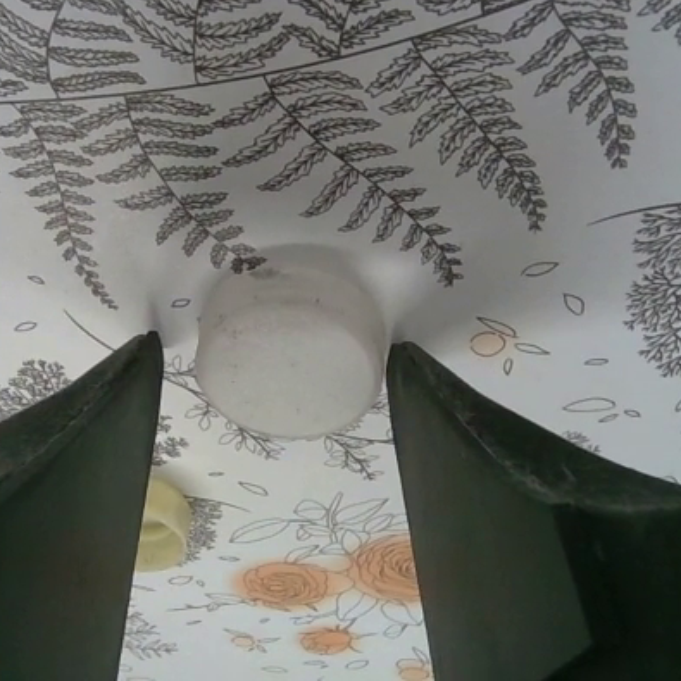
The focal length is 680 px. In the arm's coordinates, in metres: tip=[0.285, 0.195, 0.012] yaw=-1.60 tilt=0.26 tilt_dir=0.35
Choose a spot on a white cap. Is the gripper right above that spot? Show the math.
White cap: at (292, 321)
Spot straight below the gripper: (273, 351)
Gap right in the image ≈ 0.005 m
Gap up in the image ≈ 0.016 m
Image right, in the arm's axes = (cos(yaw), sin(yaw)) = (cos(-1.60), sin(-1.60)) = (-0.029, -1.000)
Image up, in the arm's axes = (-sin(yaw), cos(yaw)) = (1.000, -0.029)
Move = gap right * image right + gap up * image up = 0.005 * (-0.029, -1.000) + 0.016 * (1.000, -0.029) = (0.016, -0.005) m
Goal = tip + move = (0.285, 0.195) + (0.016, -0.005) = (0.301, 0.190) m
Length of the move = sqrt(0.016^2 + (-0.005)^2) = 0.017 m
Lined up (within 0.02 m)? 0.017 < 0.02, so yes
